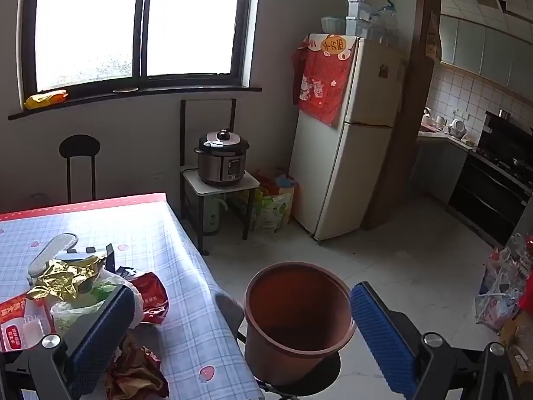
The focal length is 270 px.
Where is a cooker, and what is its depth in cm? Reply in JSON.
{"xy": [221, 151], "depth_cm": 137.1}
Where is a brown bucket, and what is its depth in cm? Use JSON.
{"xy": [296, 304], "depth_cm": 68.3}
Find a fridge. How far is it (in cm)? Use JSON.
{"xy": [337, 161], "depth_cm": 151.8}
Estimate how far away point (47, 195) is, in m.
1.346
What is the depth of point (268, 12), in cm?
138.8
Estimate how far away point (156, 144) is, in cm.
157.0
